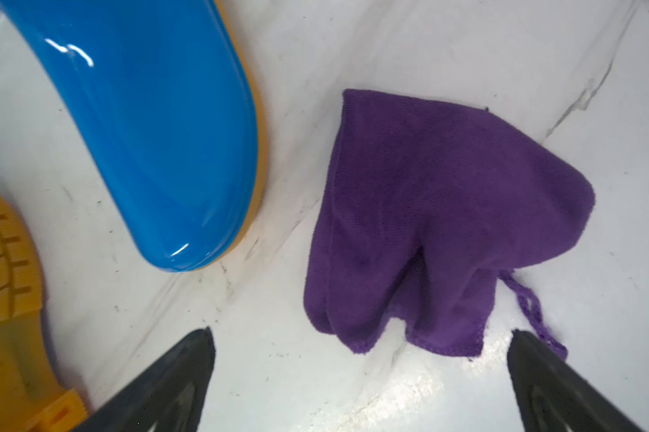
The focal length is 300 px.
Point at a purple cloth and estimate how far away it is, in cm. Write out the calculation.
Pixel: (453, 204)
Opposite edges: (320, 212), (555, 256)
Size in the image = √((555 - 320)² + (256 - 212)²) = 239 px
Actual size ≈ 12.5 cm
Distance = focal length × actual size / size in the image = 300 × 12.5 / 239 = 15.7 cm
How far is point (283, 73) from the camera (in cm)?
19.9
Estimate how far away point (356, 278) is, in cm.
15.4
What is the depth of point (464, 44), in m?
0.183
